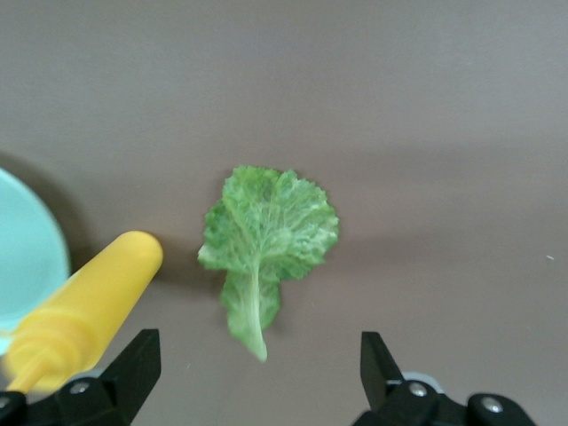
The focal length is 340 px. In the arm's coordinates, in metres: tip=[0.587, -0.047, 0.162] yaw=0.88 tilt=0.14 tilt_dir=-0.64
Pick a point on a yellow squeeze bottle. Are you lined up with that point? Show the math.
Yellow squeeze bottle: at (62, 339)
Where the gripper would land: (270, 242)
Offset right in the image ≈ -0.108 m
Offset up in the image ≈ -0.009 m
Image right, in the arm's axes = (cos(yaw), sin(yaw)) = (cos(0.88), sin(0.88)) = (0.637, 0.771)
Image up, in the arm's axes = (-sin(yaw), cos(yaw)) = (-0.771, 0.637)
Move = offset right × image right + offset up × image up = -0.108 × (0.637, 0.771) + (-0.009) × (-0.771, 0.637) = (-0.062, -0.089) m
Target = tip + move = (0.587, -0.047) + (-0.062, -0.089) = (0.525, -0.136) m
Length of the move = √((-0.062)² + (-0.089)²) = 0.108 m
Lined up (within 0.02 m)? 0.108 ≥ 0.02, so no
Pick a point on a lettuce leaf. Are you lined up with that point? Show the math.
Lettuce leaf: at (272, 224)
Where the gripper would land: (270, 242)
Offset right in the image ≈ 0.002 m
Offset up in the image ≈ 0.015 m
Image right, in the arm's axes = (cos(yaw), sin(yaw)) = (cos(0.88), sin(0.88)) = (0.637, 0.771)
Image up, in the arm's axes = (-sin(yaw), cos(yaw)) = (-0.771, 0.637)
Move = offset right × image right + offset up × image up = 0.002 × (0.637, 0.771) + 0.015 × (-0.771, 0.637) = (-0.010, 0.011) m
Target = tip + move = (0.587, -0.047) + (-0.010, 0.011) = (0.577, -0.036) m
Length of the move = √((-0.010)² + 0.011²) = 0.015 m
Lined up (within 0.02 m)? 0.015 < 0.02, so yes
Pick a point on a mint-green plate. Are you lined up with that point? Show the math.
Mint-green plate: at (34, 255)
Where the gripper would land: (270, 242)
Offset right in the image ≈ -0.220 m
Offset up in the image ≈ -0.013 m
Image right, in the arm's axes = (cos(yaw), sin(yaw)) = (cos(0.88), sin(0.88)) = (0.637, 0.771)
Image up, in the arm's axes = (-sin(yaw), cos(yaw)) = (-0.771, 0.637)
Move = offset right × image right + offset up × image up = -0.220 × (0.637, 0.771) + (-0.013) × (-0.771, 0.637) = (-0.130, -0.178) m
Target = tip + move = (0.587, -0.047) + (-0.130, -0.178) = (0.457, -0.225) m
Length of the move = √((-0.130)² + (-0.178)²) = 0.220 m
Lined up (within 0.02 m)? 0.220 ≥ 0.02, so no
